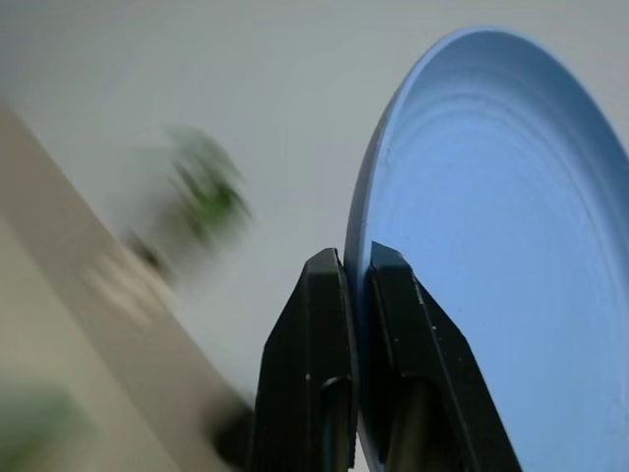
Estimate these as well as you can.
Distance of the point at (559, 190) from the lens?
18.0 centimeters.
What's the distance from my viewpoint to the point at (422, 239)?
12.9 centimeters.
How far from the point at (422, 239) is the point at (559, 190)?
9.8 centimeters.
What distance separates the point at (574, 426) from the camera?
15.2 centimeters.
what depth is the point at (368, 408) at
7.2 centimeters.
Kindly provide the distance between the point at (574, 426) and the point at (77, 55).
97.2 centimeters.
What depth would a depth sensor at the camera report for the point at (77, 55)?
79.0 centimeters.
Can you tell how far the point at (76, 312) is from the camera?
51.0 centimeters.
